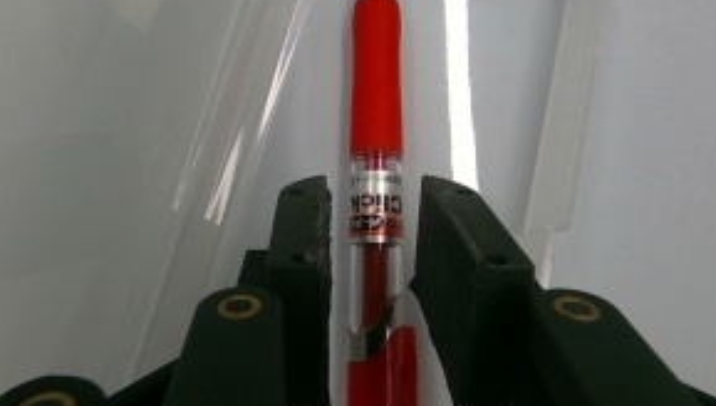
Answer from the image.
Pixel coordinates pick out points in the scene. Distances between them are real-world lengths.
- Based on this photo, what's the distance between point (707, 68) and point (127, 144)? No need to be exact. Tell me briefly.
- The estimated distance from point (127, 144) to point (707, 68) is 6 inches.
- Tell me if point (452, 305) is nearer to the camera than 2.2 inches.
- No
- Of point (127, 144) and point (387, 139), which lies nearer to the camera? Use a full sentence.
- Comparing point (127, 144) with point (387, 139), the nearer to the camera is point (387, 139).
